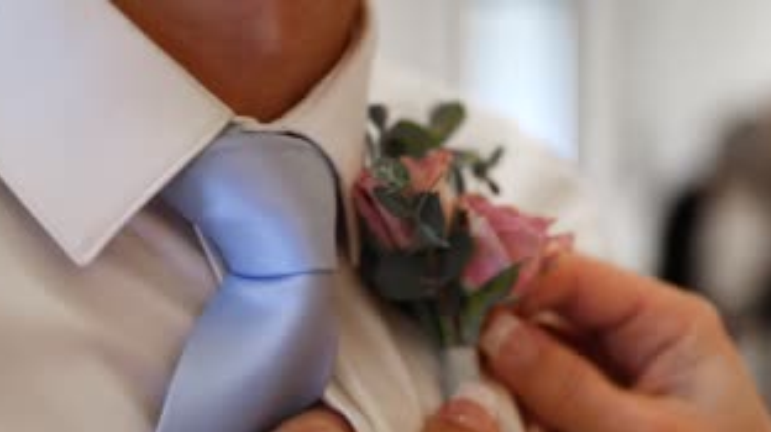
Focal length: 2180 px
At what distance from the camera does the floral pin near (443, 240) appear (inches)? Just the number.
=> 29.0
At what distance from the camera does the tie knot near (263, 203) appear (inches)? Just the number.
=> 26.8
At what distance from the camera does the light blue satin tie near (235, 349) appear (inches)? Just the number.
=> 27.0
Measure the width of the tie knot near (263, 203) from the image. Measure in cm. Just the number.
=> 5.1
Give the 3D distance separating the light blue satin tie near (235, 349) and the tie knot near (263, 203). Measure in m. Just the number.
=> 0.047
